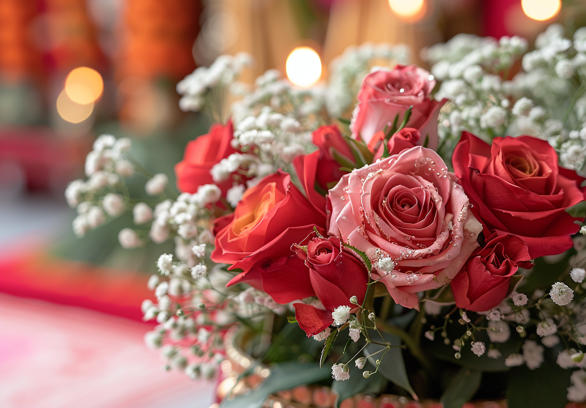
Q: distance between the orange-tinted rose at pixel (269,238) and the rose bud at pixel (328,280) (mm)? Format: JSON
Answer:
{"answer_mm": 39}
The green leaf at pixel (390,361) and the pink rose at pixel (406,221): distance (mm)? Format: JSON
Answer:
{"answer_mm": 87}
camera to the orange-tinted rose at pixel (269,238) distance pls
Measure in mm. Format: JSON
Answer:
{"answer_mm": 316}
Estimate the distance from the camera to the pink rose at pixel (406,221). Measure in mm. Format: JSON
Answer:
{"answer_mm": 302}
